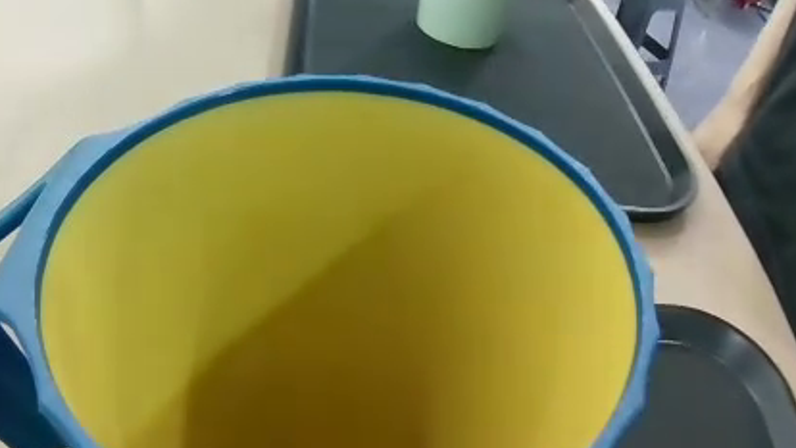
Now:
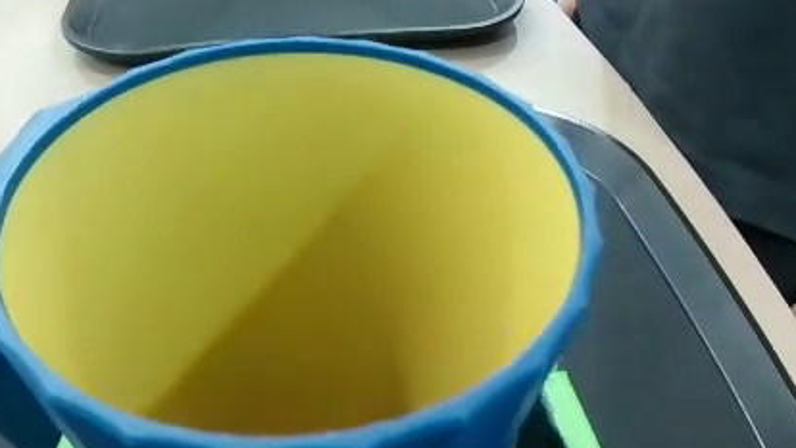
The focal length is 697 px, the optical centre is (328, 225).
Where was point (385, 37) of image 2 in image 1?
hidden
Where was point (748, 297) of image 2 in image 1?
out of view
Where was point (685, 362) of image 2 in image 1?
out of view
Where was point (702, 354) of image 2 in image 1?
out of view
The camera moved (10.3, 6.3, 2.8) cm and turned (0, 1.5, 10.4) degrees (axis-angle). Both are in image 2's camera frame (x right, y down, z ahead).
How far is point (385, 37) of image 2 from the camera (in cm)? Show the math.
Same point in image 1: hidden, so can't triangulate
Depth ≈ 35.8 cm
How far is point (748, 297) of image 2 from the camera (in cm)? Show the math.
Same point in image 1: out of view, so can't triangulate
Depth ≈ 23.7 cm
